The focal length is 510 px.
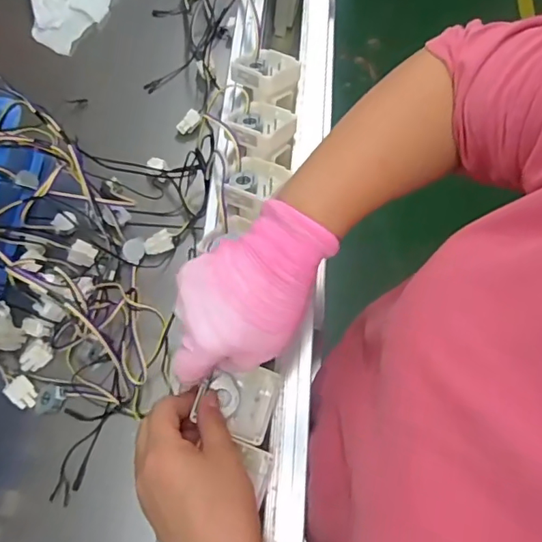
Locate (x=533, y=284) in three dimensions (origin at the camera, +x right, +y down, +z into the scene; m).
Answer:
(0.116, 0.005, 0.231)

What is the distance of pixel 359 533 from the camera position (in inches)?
11.31

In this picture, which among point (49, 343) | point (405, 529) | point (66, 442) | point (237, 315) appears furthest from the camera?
point (66, 442)

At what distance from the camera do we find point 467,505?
0.229m

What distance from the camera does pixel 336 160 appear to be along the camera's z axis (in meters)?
0.338

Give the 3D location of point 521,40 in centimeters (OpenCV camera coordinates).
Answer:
(14.7, -13.7, 29.3)

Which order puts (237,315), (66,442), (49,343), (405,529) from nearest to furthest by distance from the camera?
1. (405,529)
2. (237,315)
3. (49,343)
4. (66,442)

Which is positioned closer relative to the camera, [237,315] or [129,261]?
[237,315]

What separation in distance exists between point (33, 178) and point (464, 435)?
1.662 feet

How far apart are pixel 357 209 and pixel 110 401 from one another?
335 millimetres

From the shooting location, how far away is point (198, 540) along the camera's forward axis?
11.51 inches

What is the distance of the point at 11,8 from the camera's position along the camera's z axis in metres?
1.000

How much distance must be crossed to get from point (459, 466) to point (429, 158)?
0.191 m

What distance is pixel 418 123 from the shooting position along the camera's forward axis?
33.4 centimetres

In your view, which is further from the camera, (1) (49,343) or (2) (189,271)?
(1) (49,343)

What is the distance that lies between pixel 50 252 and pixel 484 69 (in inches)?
18.68

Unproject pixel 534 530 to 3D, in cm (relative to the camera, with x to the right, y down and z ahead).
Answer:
(9.8, 9.5, 20.5)

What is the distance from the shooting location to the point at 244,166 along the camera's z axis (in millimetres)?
468

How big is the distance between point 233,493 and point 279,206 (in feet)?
0.559

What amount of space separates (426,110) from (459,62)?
1.38 inches

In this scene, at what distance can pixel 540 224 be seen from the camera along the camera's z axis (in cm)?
23.7

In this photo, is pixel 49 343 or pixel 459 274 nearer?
pixel 459 274

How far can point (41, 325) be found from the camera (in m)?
0.534
